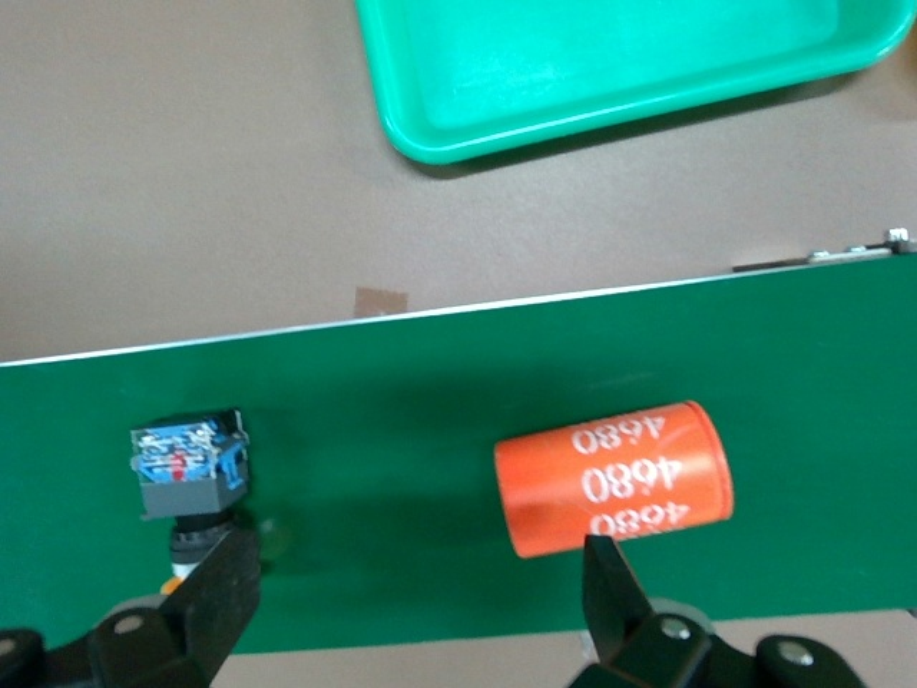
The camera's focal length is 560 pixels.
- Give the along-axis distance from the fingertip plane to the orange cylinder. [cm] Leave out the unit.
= 3.7
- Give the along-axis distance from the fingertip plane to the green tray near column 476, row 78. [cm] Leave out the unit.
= 14.8
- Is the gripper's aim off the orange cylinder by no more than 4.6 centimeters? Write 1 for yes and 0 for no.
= 0
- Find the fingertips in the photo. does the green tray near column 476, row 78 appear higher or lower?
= higher
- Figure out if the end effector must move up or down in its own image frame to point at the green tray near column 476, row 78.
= up
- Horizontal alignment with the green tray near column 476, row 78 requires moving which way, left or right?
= right
